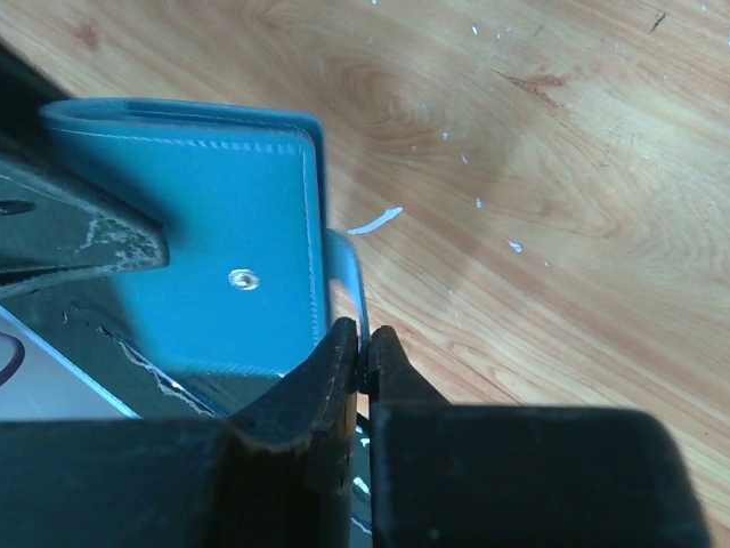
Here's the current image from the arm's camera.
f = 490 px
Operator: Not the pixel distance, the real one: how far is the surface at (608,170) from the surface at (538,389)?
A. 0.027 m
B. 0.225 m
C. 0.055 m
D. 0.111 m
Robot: D. 0.111 m
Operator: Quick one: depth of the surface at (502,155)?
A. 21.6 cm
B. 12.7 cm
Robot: A. 21.6 cm
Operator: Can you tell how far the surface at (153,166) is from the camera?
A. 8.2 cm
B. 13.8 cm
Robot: B. 13.8 cm
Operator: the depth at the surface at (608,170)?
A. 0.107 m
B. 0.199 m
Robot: B. 0.199 m
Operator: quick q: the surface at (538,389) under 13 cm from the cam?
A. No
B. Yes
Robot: A. No
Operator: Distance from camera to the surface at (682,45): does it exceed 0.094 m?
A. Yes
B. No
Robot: A. Yes
